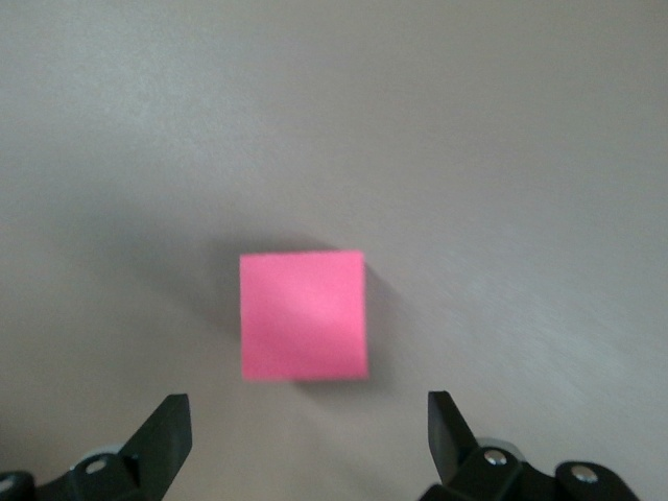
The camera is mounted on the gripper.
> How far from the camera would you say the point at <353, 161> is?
Somewhere near 25.6cm.
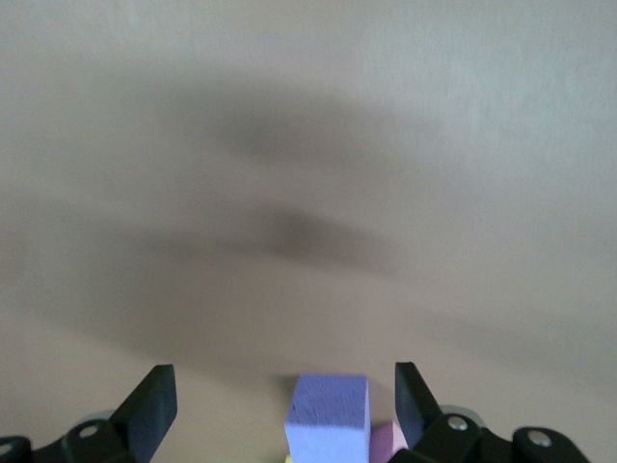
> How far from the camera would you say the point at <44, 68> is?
Somewhere near 28.0cm.
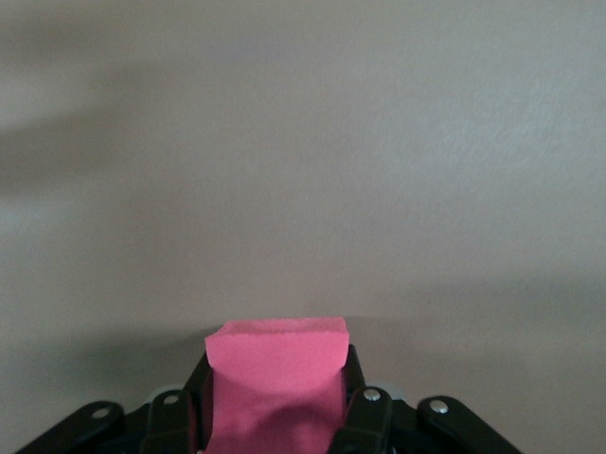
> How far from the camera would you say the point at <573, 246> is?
Somewhere near 20.8cm.
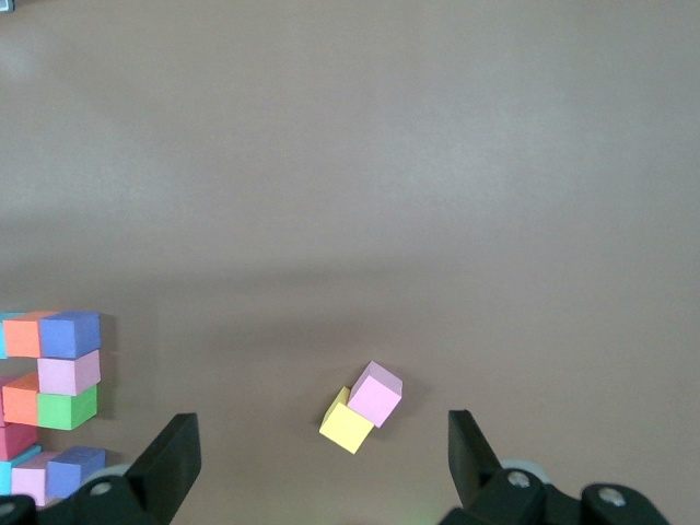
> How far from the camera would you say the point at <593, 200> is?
Somewhere near 60.8cm.
